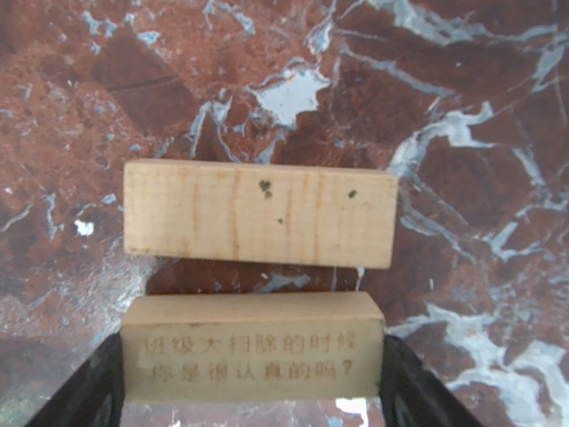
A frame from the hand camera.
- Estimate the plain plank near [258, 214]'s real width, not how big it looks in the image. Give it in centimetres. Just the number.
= 2.6
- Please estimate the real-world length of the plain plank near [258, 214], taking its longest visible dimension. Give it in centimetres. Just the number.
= 7.5
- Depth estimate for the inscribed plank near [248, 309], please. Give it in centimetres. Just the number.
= 9.4
